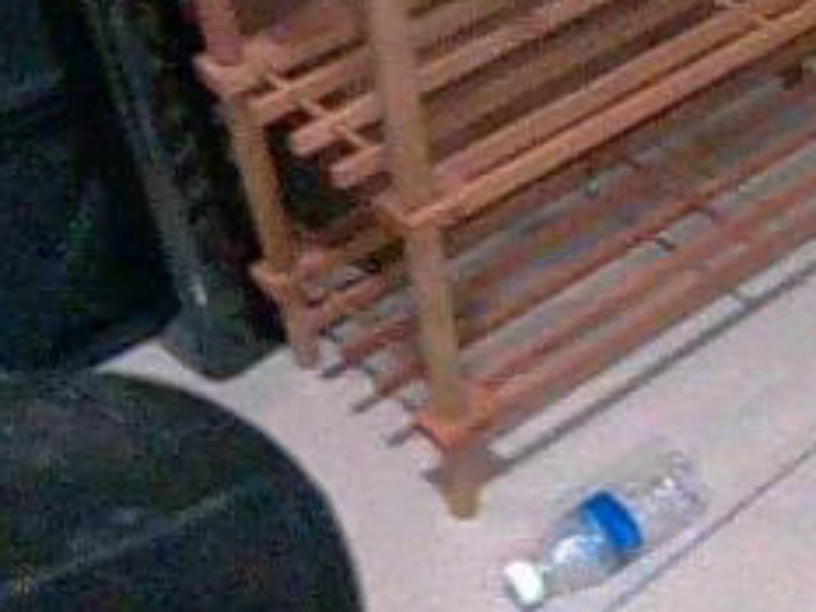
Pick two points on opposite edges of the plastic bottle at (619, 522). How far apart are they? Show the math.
Physical size ≈ 15.1 cm
Edge pixels: (508, 593), (695, 475)
Size in pixels = √((695 − 508)² + (593 − 475)²) = 221 px
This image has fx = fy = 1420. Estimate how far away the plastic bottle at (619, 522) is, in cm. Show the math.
Depth = focal length × physical size ÷ size in pixels = 1420 × 15.1 ÷ 221 = 97.0 cm
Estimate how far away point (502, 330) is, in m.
1.01
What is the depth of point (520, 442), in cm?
99.5
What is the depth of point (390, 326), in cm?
104.0
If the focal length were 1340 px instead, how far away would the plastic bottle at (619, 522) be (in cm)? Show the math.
Depth = focal length × physical size ÷ size in pixels = 1340 × 15.1 ÷ 221 = 91.6 cm
